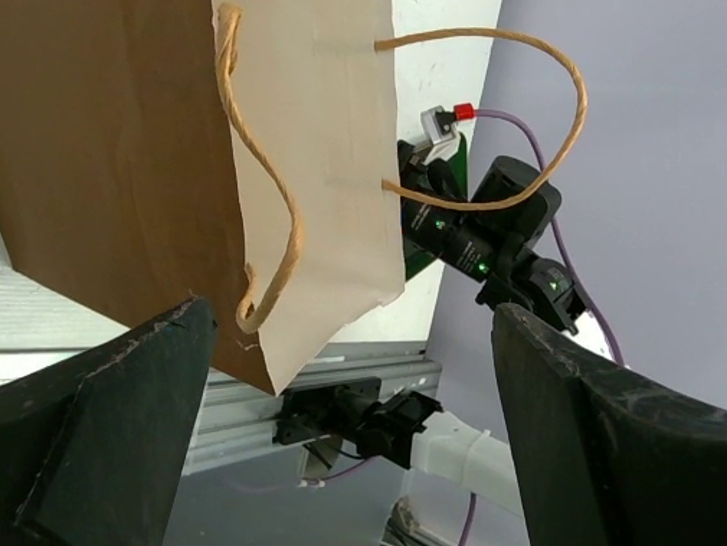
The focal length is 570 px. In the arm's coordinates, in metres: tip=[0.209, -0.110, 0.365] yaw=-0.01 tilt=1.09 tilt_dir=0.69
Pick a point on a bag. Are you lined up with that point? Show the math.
Bag: pixel (66, 7)
Going straight down, the gripper lands: left of the picture
Error right in the picture ≈ 0.028 m
Error up in the picture ≈ 0.092 m
Picture right, in the arm's axes = (cos(yaw), sin(yaw)) = (cos(-0.01), sin(-0.01)) = (1.000, -0.010)
Picture up, in the arm's axes = (-sin(yaw), cos(yaw)) = (0.010, 1.000)
Move = error right × picture right + error up × picture up = 0.028 × (1.000, -0.010) + 0.092 × (0.010, 1.000) = (0.029, 0.092) m
New position = tip + move = (0.209, -0.110) + (0.029, 0.092) = (0.238, -0.018) m
Length of the move = √(0.029² + 0.092²) = 0.096 m
Lined up (within 0.02 m)? 0.096 ≥ 0.02, so no
